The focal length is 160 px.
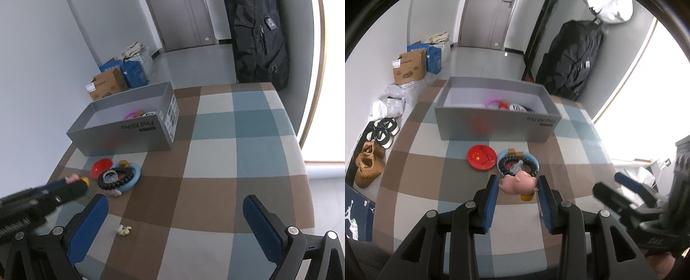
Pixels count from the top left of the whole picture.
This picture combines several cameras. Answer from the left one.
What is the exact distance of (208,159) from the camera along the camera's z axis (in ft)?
0.639

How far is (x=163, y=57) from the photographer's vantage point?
2.143 m

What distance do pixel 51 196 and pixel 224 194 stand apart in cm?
16.7

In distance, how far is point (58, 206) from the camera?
4.24 inches

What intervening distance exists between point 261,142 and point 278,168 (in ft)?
0.146

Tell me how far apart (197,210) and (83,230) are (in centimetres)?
11.6

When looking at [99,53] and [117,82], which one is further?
[99,53]

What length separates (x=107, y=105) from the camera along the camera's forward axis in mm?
302

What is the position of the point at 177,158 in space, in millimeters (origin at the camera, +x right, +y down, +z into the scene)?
(6, 24, 212)

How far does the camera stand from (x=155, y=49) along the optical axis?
2.230 meters

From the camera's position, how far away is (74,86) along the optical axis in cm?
101.5

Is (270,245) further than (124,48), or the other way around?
(124,48)

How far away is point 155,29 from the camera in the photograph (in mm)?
2050

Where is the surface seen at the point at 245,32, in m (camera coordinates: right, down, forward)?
(0.192, -0.292, 0.330)

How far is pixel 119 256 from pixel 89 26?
1639 mm

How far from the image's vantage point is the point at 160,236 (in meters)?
0.141
